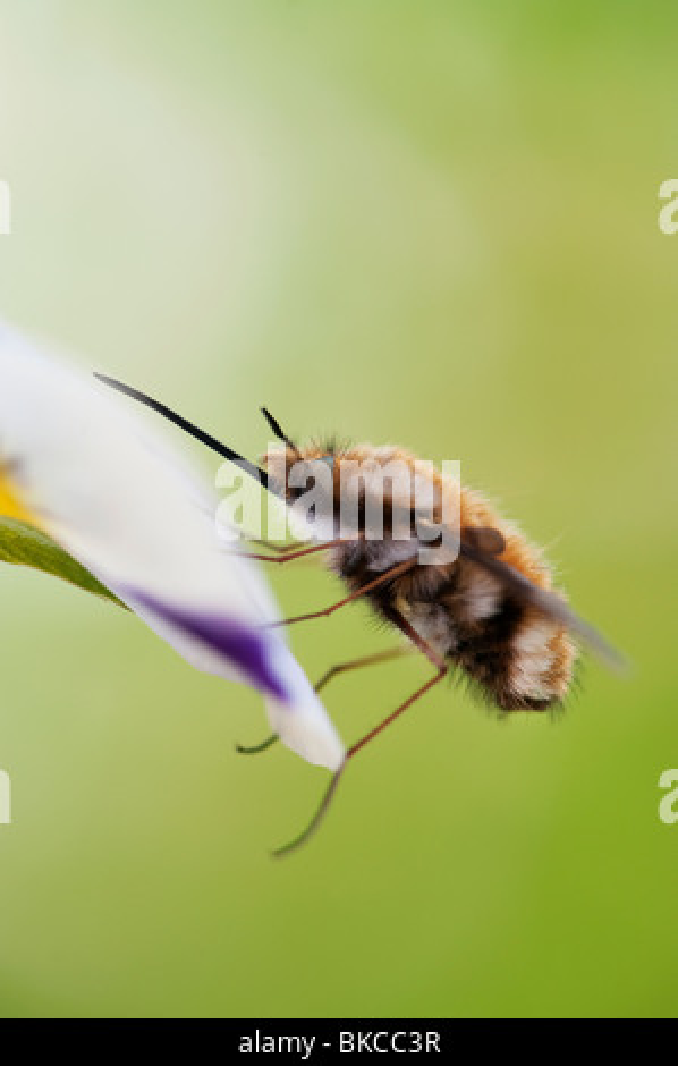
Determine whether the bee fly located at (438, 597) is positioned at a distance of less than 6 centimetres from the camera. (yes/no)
no

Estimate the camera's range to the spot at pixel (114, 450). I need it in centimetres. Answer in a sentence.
Relative to the camera, the spot at pixel (114, 450) sits at a depth of 5.5 centimetres.

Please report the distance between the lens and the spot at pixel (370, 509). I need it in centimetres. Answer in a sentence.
From where the picture was taken, the spot at pixel (370, 509) is about 7.3 centimetres away.

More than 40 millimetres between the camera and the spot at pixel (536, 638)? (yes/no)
yes

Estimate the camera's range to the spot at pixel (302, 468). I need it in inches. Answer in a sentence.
The spot at pixel (302, 468) sits 2.9 inches from the camera.

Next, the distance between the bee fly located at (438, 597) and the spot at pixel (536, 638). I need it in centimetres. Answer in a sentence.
As the crow flies, the bee fly located at (438, 597) to the spot at pixel (536, 638) is 0.3 centimetres.

